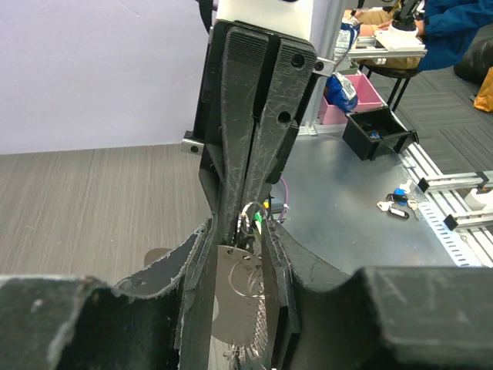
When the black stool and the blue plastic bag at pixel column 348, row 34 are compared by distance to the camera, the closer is the blue plastic bag.
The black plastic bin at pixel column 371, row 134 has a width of 16 centimeters.
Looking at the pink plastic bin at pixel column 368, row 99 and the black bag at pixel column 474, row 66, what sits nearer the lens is the pink plastic bin.
